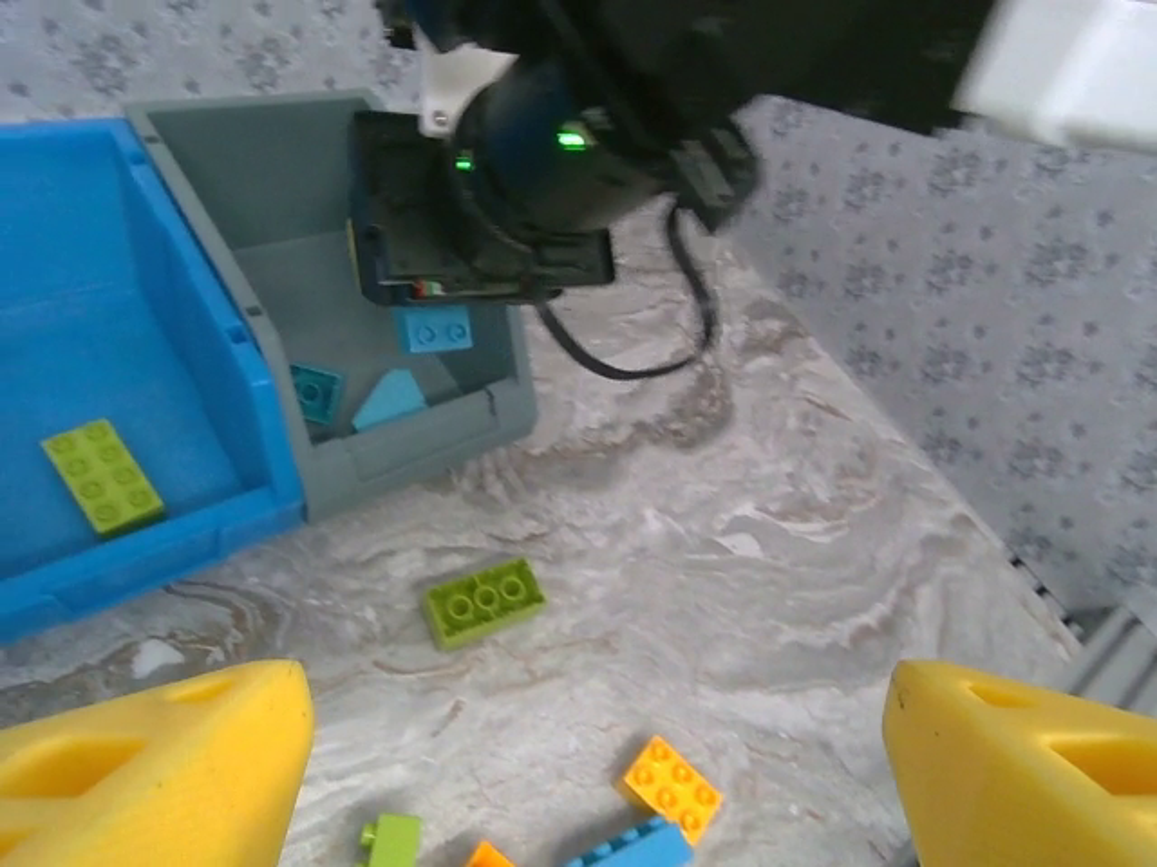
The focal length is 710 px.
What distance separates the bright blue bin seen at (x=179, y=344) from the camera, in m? It's about 0.42 metres away.
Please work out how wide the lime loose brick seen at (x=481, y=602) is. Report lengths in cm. About 3 centimetres.
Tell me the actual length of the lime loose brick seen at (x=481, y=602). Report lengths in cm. 7 centimetres.
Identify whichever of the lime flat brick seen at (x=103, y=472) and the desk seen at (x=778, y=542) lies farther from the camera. The desk is further away.
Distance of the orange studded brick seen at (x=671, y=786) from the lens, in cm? About 37 centimetres.
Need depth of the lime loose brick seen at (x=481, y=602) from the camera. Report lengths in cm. About 41 centimetres.
